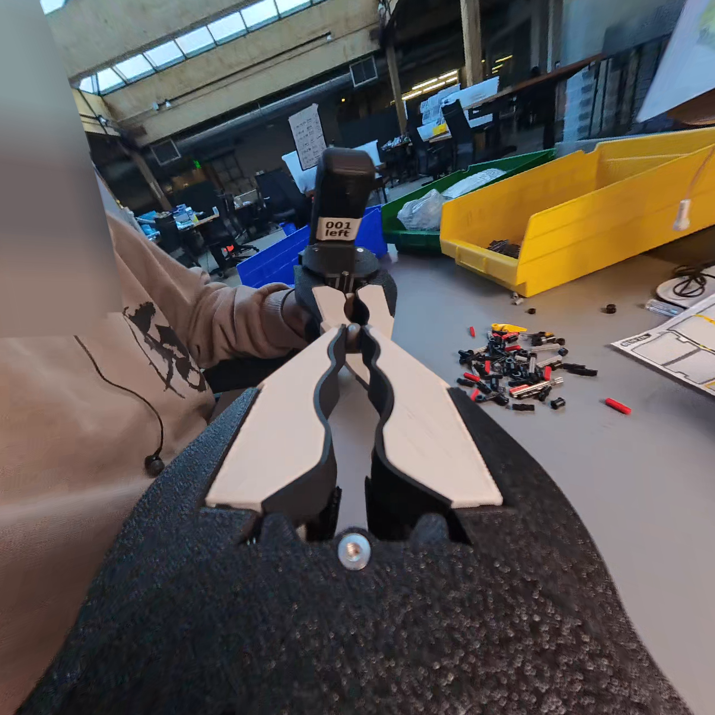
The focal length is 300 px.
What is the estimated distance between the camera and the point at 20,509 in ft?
0.567

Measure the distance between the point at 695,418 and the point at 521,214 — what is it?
426mm

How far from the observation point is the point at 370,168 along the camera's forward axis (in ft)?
0.747

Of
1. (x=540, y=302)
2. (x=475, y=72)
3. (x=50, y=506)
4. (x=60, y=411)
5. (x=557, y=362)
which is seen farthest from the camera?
(x=475, y=72)

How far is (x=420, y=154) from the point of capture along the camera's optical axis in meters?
4.196

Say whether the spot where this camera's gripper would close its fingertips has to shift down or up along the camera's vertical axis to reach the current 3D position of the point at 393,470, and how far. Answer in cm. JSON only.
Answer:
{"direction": "down", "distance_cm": 4.1}

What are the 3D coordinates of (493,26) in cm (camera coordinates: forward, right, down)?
(476.8, 216.3, -525.9)

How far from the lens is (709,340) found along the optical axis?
0.238 meters

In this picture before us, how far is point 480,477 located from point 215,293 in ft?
1.420

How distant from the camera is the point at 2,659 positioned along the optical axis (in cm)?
15.0

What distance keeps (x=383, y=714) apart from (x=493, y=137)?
14.046ft

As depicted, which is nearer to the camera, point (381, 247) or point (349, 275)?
point (349, 275)

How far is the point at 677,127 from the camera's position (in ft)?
10.096

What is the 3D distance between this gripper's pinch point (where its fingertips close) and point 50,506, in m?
0.220

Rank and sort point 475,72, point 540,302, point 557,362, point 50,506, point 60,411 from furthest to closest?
point 475,72
point 540,302
point 557,362
point 60,411
point 50,506

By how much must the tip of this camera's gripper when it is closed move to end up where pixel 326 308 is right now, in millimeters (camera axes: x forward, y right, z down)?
(88, -25, -25)

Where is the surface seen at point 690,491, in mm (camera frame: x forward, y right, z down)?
(168, 186, 75)

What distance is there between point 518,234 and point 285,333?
0.443m

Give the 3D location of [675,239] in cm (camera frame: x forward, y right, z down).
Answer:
(37.7, 40.0, -14.9)

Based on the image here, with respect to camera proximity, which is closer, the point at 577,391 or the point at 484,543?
the point at 484,543

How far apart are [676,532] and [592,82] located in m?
6.418

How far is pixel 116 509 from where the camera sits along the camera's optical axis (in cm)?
21.3

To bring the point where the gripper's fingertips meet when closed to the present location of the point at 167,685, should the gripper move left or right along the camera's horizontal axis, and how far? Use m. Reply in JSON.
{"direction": "left", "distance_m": 0.024}

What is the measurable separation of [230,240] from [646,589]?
16.692ft

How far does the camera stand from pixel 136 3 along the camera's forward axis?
11.432ft

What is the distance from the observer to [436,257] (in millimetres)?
594

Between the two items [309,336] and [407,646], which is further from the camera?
[309,336]
